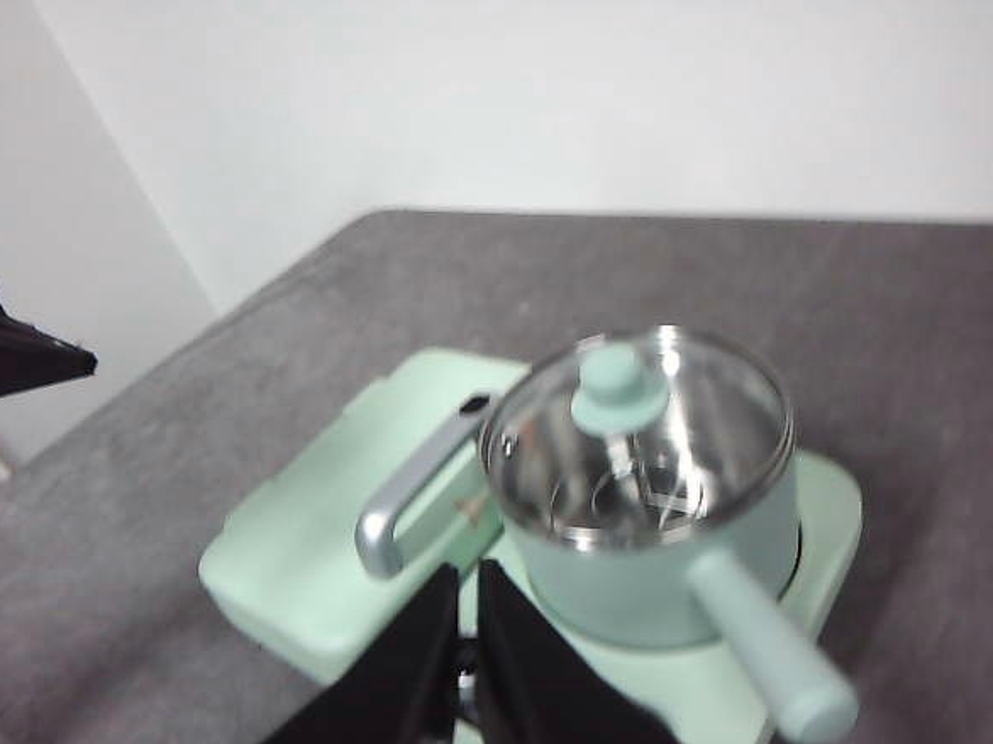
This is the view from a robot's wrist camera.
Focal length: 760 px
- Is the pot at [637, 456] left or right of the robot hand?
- right
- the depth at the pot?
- ~413 mm
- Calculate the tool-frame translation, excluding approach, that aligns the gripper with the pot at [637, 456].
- right: 93 mm, then down: 104 mm
